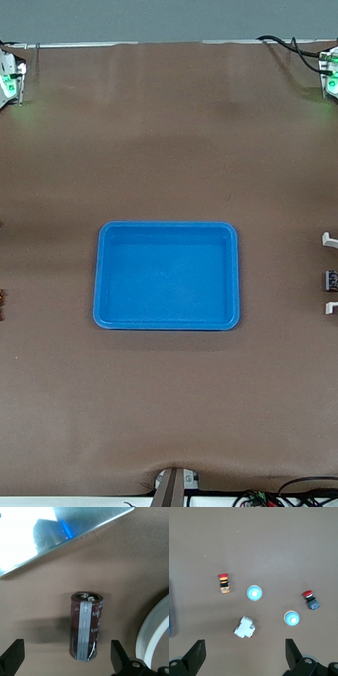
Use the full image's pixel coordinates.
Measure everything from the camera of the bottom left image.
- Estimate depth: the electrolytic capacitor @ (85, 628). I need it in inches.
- roughly 5.1 in
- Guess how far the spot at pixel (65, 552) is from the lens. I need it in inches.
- roughly 5.3 in
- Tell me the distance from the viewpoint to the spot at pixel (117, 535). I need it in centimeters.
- roughly 13.1 cm
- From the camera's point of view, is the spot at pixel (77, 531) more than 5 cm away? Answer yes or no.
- yes
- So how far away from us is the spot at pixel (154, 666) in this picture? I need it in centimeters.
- roughly 17.7 cm
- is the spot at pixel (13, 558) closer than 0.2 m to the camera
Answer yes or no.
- yes
